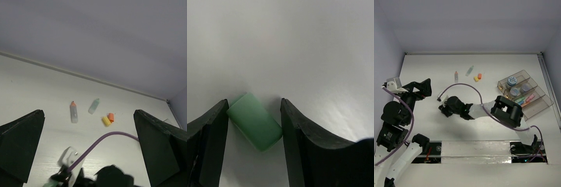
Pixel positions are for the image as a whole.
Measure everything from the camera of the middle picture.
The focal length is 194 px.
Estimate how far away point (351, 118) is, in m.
0.149
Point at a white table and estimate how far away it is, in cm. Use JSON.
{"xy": [261, 19], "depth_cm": 16.2}
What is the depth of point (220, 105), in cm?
13.1
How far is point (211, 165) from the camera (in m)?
0.097
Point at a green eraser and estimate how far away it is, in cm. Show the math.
Location: (254, 121)
Edge pixels: (235, 99), (273, 144)
Span in pixels = sqrt((273 - 235)^2 + (144 - 99)^2) = 59 px
True span ≈ 3.9 cm
Distance from the camera = focal length * true span / span in pixels = 194 * 3.9 / 59 = 12.8 cm
